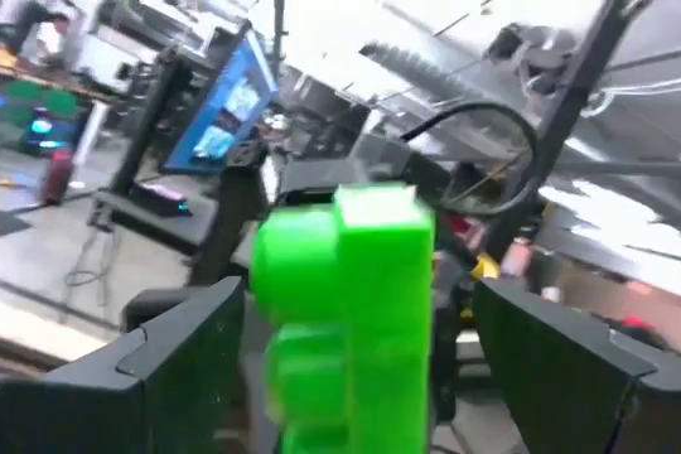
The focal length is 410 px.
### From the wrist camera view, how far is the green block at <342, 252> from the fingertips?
The green block at <342, 252> is 2.6cm away.

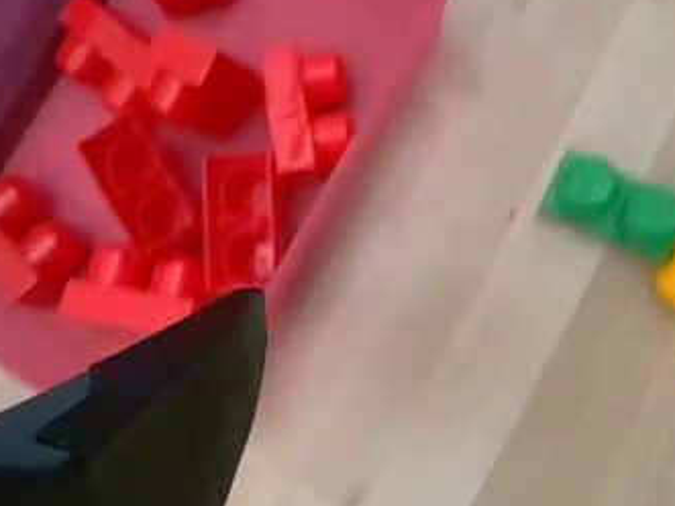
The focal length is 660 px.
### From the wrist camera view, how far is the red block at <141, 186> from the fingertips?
The red block at <141, 186> is 24.7cm away.

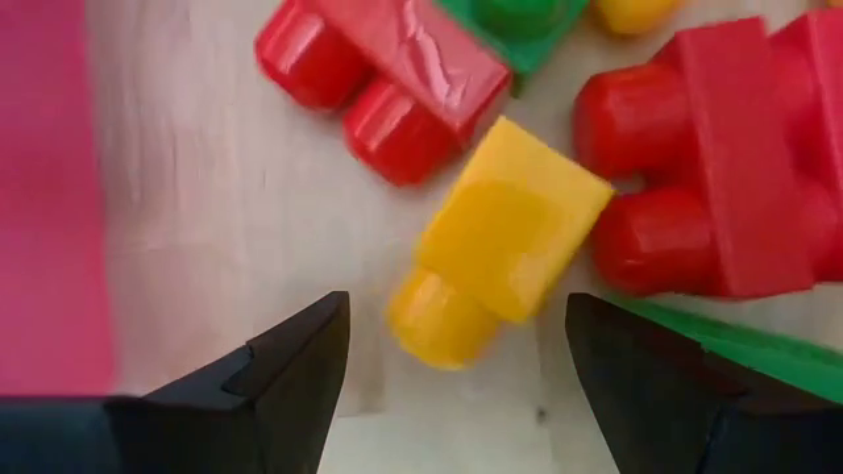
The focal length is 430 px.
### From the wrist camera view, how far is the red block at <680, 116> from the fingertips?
The red block at <680, 116> is 6.9cm away.

